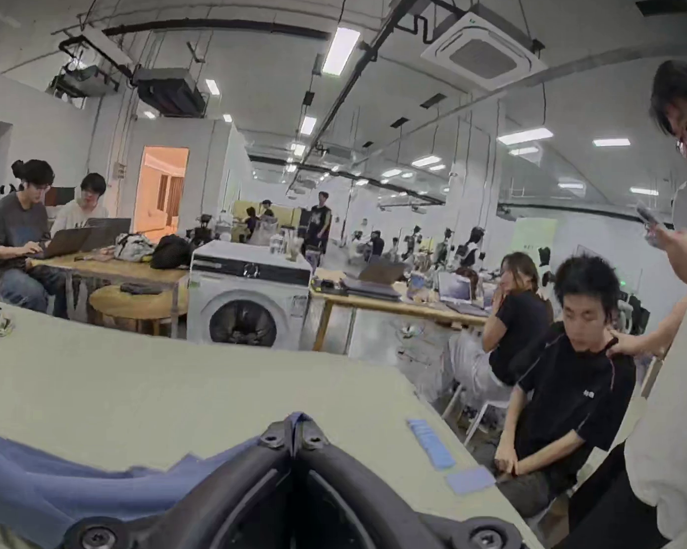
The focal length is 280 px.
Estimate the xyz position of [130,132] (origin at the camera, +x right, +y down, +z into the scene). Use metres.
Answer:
(-4.378, -3.254, 4.395)

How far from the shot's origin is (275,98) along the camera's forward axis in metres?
6.447

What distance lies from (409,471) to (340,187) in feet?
25.352

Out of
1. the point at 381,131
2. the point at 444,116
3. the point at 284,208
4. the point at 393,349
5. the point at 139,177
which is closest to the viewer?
the point at 393,349

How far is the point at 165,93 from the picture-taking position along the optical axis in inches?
146.22

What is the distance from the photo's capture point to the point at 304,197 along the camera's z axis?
24.960 ft

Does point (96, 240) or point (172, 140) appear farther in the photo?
point (172, 140)

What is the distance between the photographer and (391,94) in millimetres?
6468

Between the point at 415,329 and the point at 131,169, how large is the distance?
20.578ft

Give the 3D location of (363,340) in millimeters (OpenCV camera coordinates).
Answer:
(217, 680, 2890)

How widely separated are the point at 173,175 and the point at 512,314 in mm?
6377

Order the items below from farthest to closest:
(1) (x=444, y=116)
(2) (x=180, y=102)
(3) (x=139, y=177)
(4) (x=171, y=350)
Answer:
(1) (x=444, y=116) → (3) (x=139, y=177) → (2) (x=180, y=102) → (4) (x=171, y=350)

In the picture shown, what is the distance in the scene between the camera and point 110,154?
397.8 cm

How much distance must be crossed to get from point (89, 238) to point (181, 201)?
15.226 ft

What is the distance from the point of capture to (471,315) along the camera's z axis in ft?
5.330

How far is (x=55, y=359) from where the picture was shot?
0.501 meters

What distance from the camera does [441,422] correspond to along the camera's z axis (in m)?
0.774

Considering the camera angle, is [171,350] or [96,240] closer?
[171,350]

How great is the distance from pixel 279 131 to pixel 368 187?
9.305 ft

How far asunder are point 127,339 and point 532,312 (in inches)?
64.19

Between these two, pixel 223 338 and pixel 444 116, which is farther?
pixel 444 116

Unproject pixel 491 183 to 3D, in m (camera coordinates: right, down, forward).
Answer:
(3.479, -2.129, 5.877)

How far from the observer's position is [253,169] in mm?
7101
